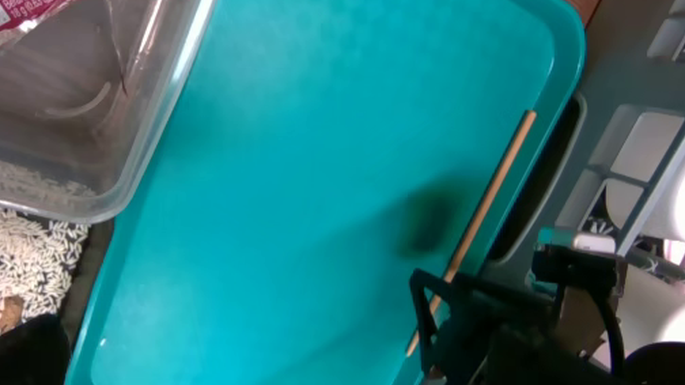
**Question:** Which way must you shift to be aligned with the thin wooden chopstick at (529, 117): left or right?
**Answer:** Right

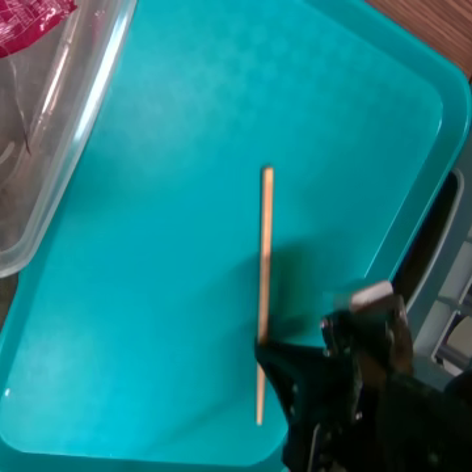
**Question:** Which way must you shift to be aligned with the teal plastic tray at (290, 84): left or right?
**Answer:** Right

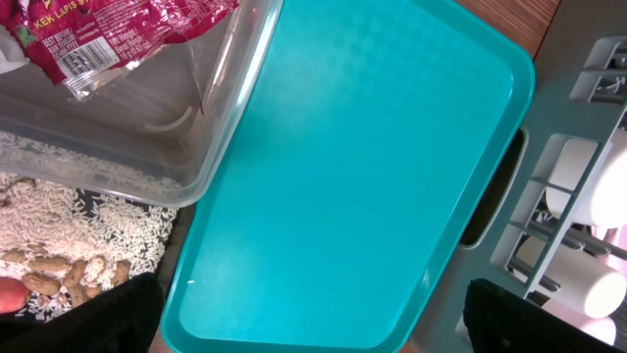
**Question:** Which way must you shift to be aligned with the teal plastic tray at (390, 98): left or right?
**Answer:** Right

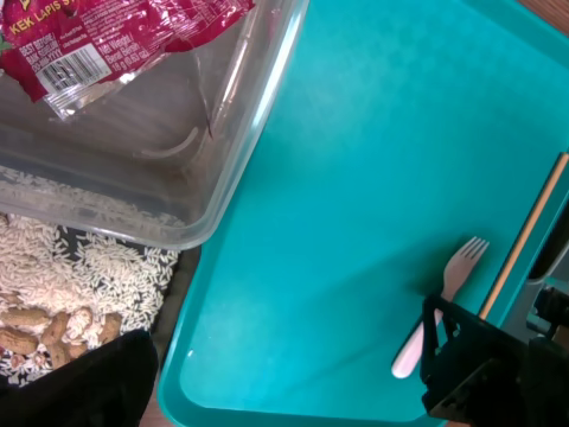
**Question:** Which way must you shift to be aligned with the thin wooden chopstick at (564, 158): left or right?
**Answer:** Right

